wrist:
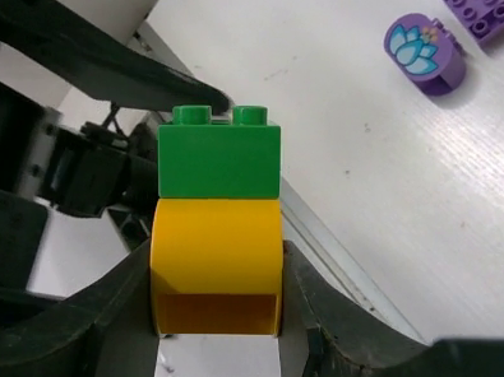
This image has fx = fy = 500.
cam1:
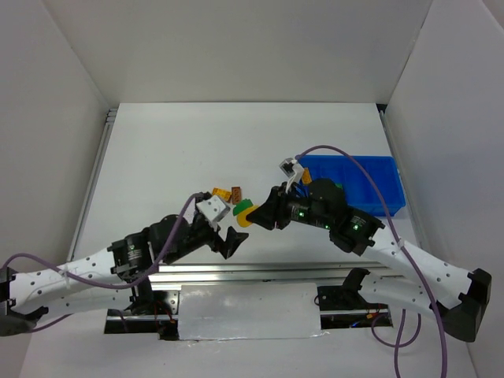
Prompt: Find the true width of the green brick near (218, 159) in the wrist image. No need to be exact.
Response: About 2 cm, judging by the image.

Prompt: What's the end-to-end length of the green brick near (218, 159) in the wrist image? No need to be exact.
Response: My estimate is 3 cm.

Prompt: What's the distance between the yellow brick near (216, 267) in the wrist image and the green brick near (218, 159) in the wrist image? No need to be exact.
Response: 3 cm or so.

